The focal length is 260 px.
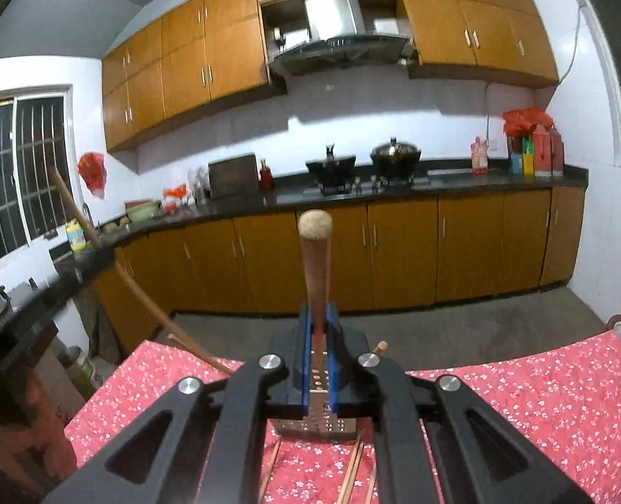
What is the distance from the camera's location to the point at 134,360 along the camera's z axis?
52.5cm

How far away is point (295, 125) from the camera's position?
1753 mm

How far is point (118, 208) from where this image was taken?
75.43 inches

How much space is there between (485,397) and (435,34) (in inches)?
68.94

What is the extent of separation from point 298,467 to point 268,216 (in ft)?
4.19

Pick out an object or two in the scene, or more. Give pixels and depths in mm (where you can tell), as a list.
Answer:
- round-ended wooden handle (316, 262)
- dark counter (469, 181): 1255 mm
- perforated metal holder (315, 424): 314 mm
- steel hood (341, 24): 1152 mm
- long wooden stick (142, 297)

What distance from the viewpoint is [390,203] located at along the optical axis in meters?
1.29

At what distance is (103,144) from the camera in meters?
1.67

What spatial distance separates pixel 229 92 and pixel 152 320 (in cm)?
166.8

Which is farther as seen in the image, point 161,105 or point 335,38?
point 161,105

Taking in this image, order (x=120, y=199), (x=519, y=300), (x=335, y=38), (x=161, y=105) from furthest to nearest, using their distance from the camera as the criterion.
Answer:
1. (x=120, y=199)
2. (x=161, y=105)
3. (x=519, y=300)
4. (x=335, y=38)

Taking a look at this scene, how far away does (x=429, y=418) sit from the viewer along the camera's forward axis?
62mm

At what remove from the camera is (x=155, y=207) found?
2049 millimetres

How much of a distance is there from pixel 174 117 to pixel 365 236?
1.59m

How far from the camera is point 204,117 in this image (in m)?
1.82

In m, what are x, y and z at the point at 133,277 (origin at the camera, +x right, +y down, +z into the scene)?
(-1.222, 0.181, 1.511)

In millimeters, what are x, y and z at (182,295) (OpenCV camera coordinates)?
(-983, 337, 1819)

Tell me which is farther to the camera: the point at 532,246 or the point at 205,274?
the point at 205,274
